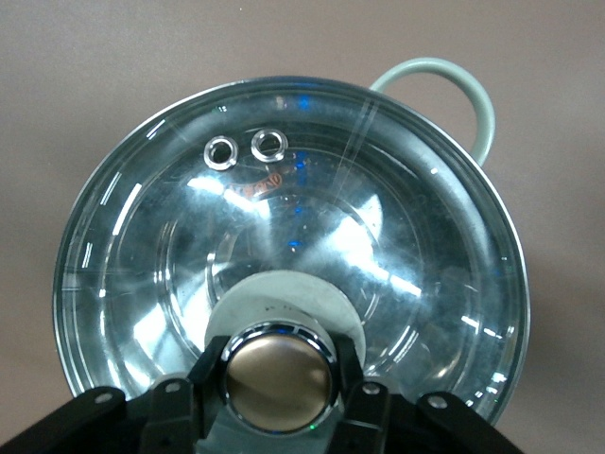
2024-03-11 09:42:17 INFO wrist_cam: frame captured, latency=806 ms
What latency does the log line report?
The log line reports a latency of 806 ms.
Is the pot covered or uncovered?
Covered with a lid
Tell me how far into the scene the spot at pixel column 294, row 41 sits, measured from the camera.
0.290 m.
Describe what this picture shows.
A robot gripper is at the knob of a clear glass lid on a pot, which sits on a plain brownish surface.
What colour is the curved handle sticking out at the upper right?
The handle is pale green.
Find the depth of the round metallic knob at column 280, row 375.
0.130 m.
